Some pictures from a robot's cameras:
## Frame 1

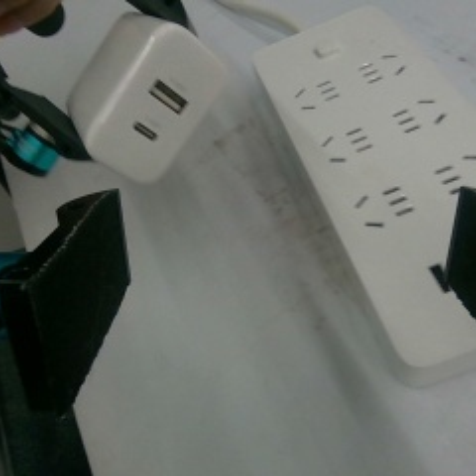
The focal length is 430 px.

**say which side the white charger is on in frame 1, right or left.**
left

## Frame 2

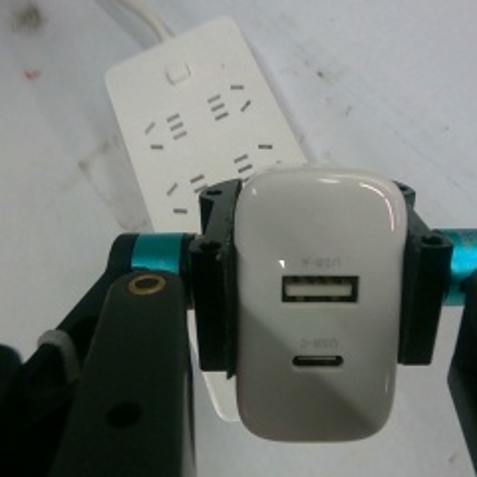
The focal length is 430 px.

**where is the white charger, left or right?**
right

